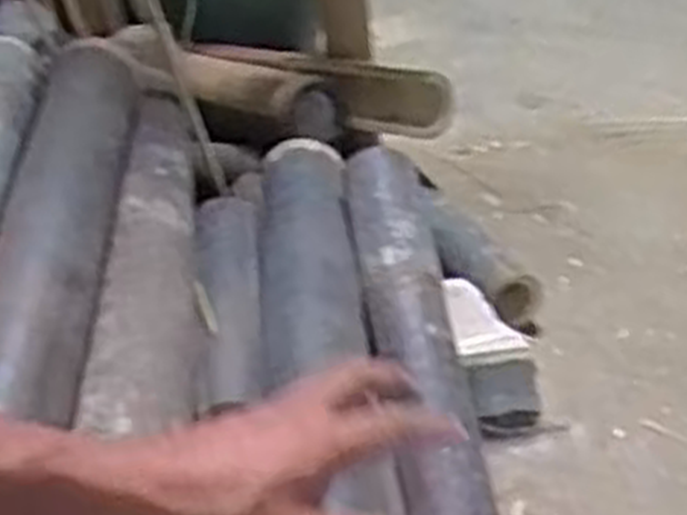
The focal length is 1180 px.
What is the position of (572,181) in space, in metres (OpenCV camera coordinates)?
(0.247, -0.082, 1.259)

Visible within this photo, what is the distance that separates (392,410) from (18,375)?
0.881 ft

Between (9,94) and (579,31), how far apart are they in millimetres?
886

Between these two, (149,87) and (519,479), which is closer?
(519,479)

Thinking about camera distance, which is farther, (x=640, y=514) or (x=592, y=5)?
(x=592, y=5)

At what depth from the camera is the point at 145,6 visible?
59.50 inches

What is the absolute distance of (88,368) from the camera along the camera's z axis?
773 millimetres

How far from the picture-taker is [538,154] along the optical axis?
4.305 feet

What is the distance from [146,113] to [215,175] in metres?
0.115

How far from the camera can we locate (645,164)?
1.296 metres

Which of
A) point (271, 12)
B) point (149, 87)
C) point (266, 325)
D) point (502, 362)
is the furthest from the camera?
point (271, 12)

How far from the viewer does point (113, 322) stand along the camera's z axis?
32.25 inches

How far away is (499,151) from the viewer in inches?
51.98

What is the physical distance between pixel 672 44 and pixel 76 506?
1.235m

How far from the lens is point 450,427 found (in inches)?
22.55

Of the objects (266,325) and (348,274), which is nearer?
(266,325)

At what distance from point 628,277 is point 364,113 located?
1.002ft

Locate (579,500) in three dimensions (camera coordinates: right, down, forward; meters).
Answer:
(0.180, 0.185, 0.895)

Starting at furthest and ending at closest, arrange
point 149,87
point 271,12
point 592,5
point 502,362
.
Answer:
point 592,5, point 271,12, point 149,87, point 502,362

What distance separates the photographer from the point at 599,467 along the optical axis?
0.919 metres

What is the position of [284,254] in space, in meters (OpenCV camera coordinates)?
(-0.046, -0.003, 0.939)

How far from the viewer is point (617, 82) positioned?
4.770 feet

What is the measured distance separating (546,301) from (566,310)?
0.020 meters
